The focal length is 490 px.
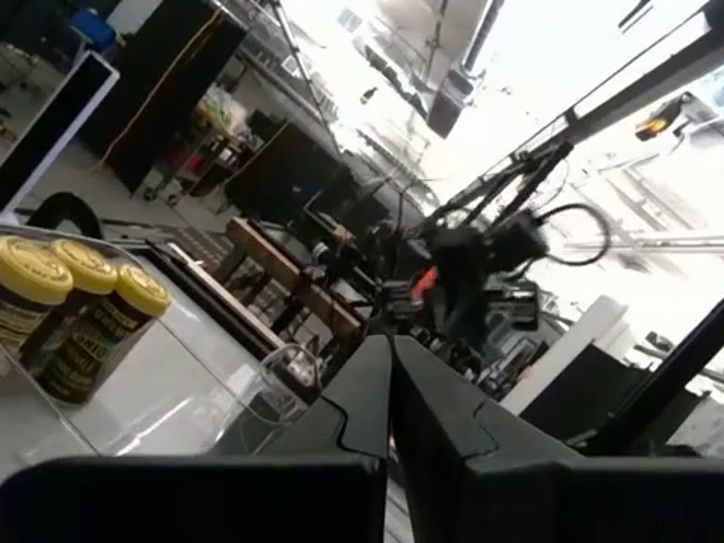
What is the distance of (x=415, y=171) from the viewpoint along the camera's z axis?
13.754ft

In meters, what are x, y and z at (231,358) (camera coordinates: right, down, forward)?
(-0.182, 0.121, 0.674)

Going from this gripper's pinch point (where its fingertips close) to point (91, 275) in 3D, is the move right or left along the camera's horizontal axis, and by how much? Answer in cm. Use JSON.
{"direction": "left", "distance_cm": 18.6}

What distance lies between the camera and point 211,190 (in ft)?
14.541

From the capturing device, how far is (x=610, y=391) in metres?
3.392

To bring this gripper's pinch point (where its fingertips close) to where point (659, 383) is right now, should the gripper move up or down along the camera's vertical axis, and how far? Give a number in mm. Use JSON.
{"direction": "down", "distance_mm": 142}

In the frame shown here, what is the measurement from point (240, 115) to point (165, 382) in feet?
13.728

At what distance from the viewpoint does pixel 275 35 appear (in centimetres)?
421.0

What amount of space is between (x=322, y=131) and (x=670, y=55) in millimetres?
3027

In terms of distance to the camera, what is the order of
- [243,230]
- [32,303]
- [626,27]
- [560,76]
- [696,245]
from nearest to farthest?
[32,303] < [243,230] < [626,27] < [560,76] < [696,245]

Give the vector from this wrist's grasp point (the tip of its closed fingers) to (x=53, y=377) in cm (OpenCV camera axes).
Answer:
(-23.8, 5.9, 24.6)

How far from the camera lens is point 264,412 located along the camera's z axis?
423 millimetres

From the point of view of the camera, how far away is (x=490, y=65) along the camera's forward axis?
11.622 ft

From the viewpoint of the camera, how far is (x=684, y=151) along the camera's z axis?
3.064 m

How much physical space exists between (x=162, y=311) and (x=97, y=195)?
3.614m

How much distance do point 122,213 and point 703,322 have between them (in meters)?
3.612

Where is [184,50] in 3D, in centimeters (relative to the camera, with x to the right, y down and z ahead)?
(-143.9, -179.0, 391.3)

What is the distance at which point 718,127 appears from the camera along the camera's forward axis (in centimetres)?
271.7

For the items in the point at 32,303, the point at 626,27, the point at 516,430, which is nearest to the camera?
the point at 516,430

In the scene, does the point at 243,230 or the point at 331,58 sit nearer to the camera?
the point at 243,230

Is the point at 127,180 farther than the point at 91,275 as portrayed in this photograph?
Yes

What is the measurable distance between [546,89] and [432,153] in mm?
1014

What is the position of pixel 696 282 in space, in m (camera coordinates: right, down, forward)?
(2.714, 0.093, 4.019)

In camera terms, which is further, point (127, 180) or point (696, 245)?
point (127, 180)

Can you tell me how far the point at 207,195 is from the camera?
4.437 m

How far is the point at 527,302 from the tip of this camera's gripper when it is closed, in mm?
482

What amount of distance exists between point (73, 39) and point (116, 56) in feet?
2.401
